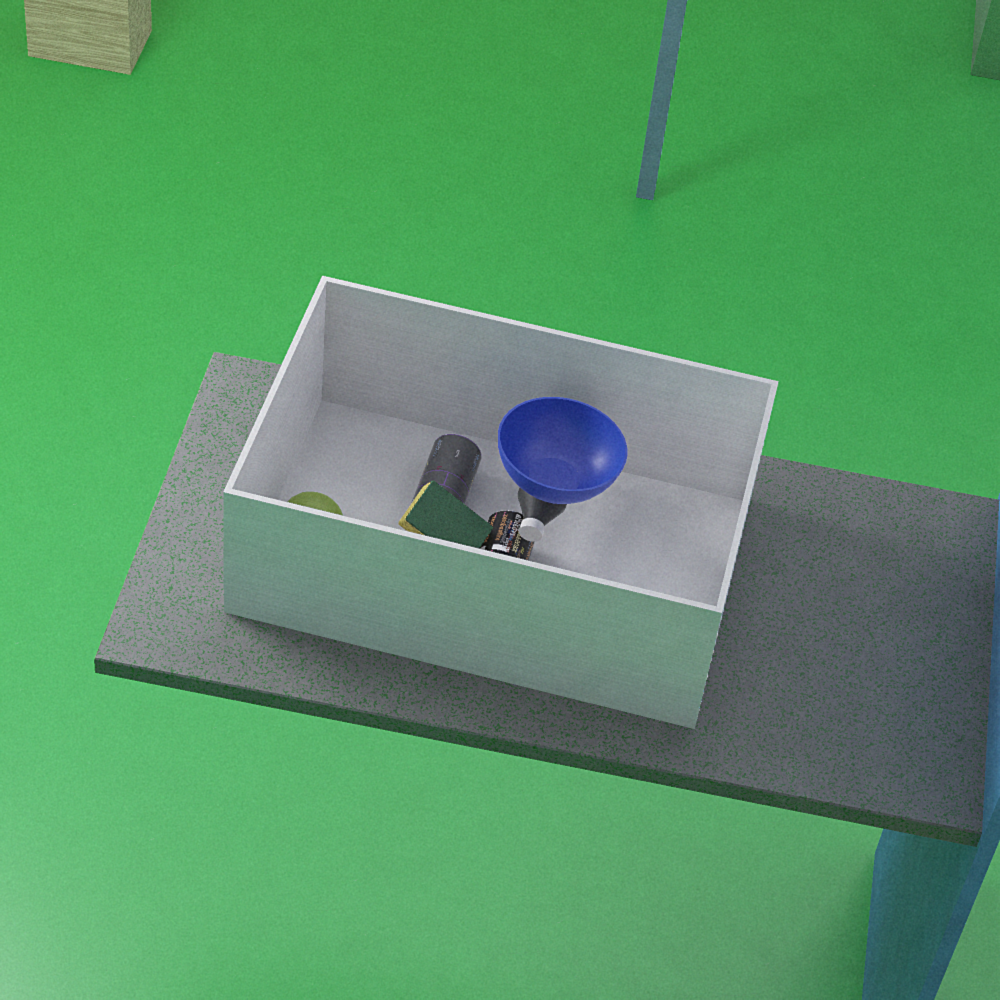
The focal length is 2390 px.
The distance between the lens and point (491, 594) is 2.8 m.
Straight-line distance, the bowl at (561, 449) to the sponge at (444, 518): 0.2 m.
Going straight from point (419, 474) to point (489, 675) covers 0.3 m.
